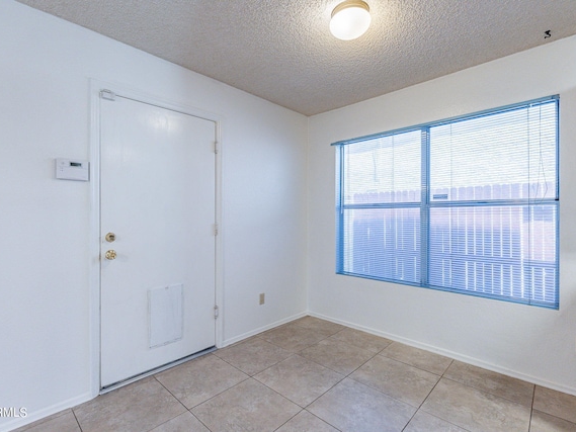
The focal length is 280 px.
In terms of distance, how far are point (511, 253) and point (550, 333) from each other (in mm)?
601

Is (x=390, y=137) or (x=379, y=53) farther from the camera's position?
(x=390, y=137)

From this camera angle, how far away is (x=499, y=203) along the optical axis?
2.34 meters

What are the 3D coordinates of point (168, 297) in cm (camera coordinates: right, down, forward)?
(-99, 68, 228)

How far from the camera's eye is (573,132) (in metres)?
2.05

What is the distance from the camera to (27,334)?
1.63 metres

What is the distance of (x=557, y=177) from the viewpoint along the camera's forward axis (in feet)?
6.97

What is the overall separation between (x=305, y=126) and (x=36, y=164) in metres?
2.77

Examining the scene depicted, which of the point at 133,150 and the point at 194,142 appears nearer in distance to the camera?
the point at 133,150

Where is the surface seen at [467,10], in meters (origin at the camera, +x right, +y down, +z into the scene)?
(1.10, -1.27, 1.77)

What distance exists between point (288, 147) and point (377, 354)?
7.81 feet

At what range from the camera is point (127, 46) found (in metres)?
2.06

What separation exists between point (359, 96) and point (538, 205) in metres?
1.84

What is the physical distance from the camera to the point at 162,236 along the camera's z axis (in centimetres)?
225

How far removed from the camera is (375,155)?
3101 millimetres

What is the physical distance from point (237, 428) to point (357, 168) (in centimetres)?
264

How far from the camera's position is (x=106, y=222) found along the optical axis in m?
1.96

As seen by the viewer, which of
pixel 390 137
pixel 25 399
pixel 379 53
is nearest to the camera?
pixel 25 399

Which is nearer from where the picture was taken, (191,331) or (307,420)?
(307,420)

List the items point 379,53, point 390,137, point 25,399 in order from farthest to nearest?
point 390,137
point 379,53
point 25,399

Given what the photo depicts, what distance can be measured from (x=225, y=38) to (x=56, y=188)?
153 centimetres

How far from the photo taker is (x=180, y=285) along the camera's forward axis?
237 centimetres

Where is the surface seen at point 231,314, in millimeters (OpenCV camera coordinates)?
(-565, 969, 2752)
